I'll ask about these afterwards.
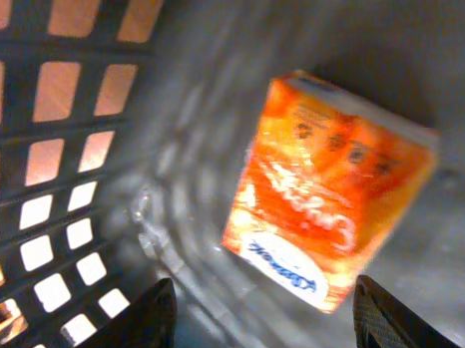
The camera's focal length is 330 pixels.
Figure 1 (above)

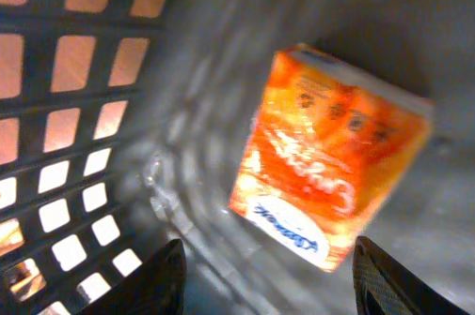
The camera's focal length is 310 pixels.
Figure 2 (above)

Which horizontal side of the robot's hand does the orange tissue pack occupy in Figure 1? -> right
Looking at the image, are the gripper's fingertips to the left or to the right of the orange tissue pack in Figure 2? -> left
